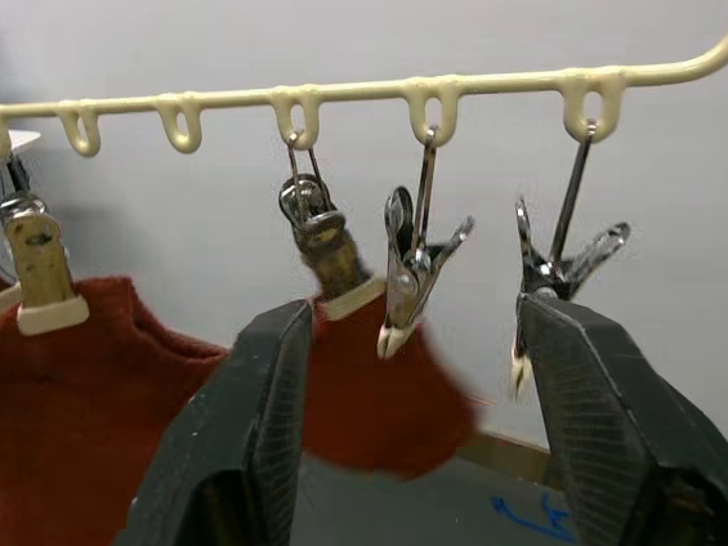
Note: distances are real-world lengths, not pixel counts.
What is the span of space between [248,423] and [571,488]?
0.049 m

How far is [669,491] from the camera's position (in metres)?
0.061

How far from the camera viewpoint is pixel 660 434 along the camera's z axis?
6.3 centimetres

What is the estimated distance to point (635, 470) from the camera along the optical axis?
0.064 metres

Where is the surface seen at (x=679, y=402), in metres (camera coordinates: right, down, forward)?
(0.043, 0.017, 0.067)

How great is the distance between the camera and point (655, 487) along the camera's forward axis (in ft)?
0.204

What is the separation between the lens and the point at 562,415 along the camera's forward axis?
0.081 m

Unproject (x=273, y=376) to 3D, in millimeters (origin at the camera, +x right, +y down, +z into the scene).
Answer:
(-13, 15, 74)

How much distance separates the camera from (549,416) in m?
0.087

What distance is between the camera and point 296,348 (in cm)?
8.8

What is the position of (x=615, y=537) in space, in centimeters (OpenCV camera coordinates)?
(3.3, 3.5, 6.6)

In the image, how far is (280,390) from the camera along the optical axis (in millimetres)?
75

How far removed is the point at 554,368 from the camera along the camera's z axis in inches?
3.39

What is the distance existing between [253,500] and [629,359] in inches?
2.20
